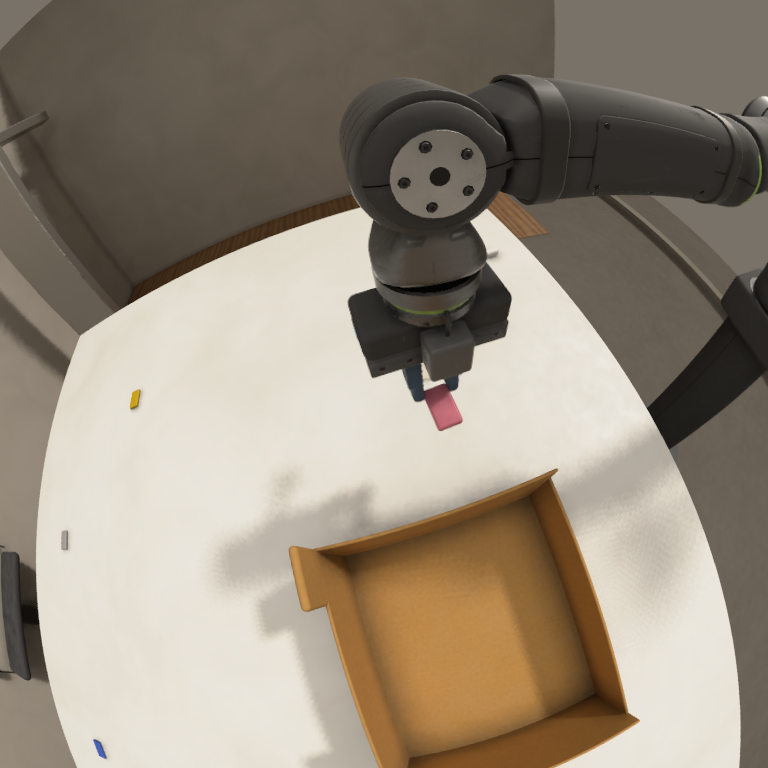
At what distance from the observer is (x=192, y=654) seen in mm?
322

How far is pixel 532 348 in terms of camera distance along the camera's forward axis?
0.512m

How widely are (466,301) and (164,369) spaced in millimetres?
691

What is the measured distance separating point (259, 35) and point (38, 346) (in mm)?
2314

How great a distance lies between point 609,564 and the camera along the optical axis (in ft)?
1.055

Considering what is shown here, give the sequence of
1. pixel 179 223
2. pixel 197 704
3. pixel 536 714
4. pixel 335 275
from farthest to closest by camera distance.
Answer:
pixel 179 223 > pixel 335 275 > pixel 197 704 > pixel 536 714

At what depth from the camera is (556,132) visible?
101 millimetres

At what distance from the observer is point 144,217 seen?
6.111 ft

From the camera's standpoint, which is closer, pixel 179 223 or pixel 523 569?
pixel 523 569

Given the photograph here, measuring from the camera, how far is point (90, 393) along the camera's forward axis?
0.644 meters

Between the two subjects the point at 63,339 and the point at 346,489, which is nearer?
the point at 346,489

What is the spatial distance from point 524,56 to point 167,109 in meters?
2.612

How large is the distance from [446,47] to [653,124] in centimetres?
258.9

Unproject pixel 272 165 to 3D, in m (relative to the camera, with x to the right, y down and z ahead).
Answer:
(-0.811, -1.588, 1.940)

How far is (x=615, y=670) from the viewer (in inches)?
7.39

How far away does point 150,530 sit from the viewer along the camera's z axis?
43.7 cm

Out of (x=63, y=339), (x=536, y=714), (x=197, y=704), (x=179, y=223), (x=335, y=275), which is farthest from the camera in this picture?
(x=179, y=223)

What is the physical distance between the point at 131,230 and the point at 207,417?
252.4cm

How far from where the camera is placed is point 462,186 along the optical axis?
118mm

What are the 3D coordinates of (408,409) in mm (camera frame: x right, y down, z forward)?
(37, 38, 491)

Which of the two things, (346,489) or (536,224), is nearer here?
(346,489)

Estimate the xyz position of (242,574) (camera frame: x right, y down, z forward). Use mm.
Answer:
(-204, 274, 390)

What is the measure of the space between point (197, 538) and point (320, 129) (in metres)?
2.468
